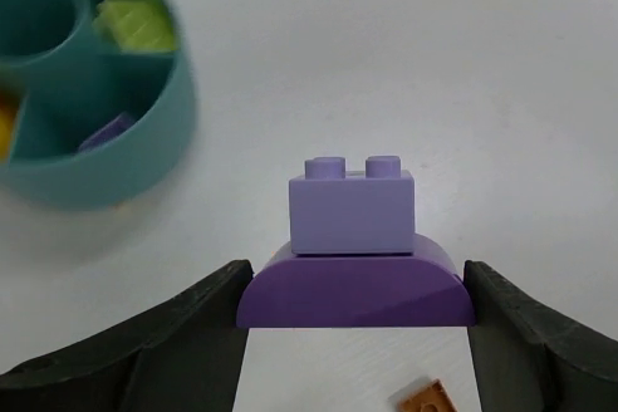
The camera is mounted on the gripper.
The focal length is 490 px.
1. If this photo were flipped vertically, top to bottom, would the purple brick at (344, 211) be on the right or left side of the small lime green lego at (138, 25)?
right
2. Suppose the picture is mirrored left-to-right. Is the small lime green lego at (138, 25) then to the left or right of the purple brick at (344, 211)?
right
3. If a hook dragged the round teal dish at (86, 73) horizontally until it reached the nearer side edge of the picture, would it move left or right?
left
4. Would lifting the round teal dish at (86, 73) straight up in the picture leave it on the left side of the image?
yes
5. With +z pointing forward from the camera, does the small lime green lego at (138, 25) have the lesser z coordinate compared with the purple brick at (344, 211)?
no
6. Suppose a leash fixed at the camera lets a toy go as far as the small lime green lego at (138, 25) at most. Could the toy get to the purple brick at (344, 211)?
yes
